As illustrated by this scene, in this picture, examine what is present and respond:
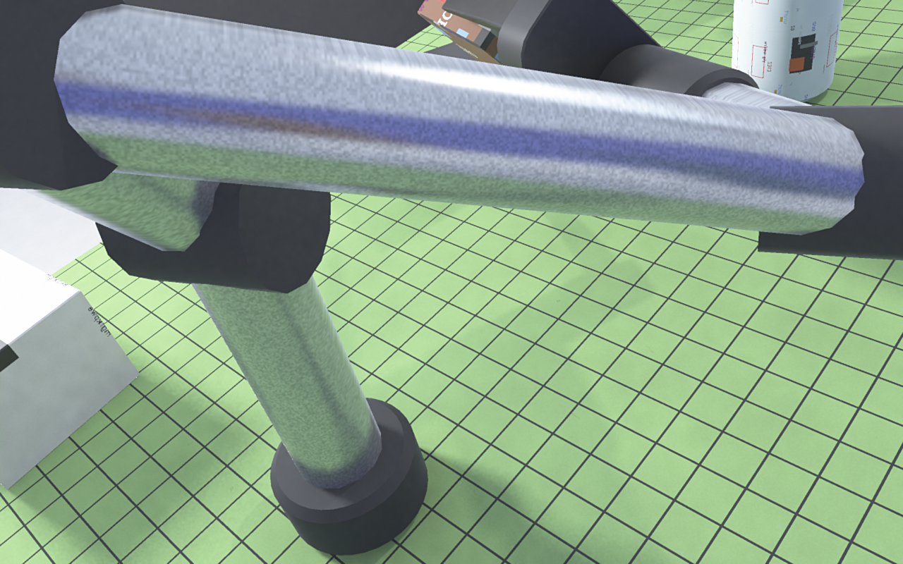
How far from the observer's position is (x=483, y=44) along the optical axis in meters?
0.472

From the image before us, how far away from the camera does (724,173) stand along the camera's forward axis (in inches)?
8.83

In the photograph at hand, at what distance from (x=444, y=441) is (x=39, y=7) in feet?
0.900

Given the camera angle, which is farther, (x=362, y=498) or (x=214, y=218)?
(x=362, y=498)

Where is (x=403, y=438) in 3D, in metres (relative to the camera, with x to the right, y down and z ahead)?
(-0.021, 0.071, 0.344)

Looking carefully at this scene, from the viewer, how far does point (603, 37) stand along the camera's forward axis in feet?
1.178

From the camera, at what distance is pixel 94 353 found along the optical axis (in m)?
0.436

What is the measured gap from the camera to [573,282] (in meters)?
0.449

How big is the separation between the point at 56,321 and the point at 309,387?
202 millimetres

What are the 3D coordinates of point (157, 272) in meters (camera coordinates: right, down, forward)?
(-0.097, -0.003, 0.251)

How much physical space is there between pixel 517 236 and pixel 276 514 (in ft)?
0.739

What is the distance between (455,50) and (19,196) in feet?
8.053

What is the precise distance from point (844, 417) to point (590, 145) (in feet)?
0.723

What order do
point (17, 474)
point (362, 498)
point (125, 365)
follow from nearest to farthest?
point (362, 498)
point (17, 474)
point (125, 365)

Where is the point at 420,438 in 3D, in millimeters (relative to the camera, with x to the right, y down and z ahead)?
(-16, 79, 387)

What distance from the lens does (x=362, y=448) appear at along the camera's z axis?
1.069 ft

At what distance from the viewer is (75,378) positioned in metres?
0.431

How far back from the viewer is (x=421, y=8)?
0.525m

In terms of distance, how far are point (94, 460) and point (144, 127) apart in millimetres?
309

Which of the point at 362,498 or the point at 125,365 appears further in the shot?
the point at 125,365

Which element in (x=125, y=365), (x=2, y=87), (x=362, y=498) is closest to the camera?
(x=2, y=87)

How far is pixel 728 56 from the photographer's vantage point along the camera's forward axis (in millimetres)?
605
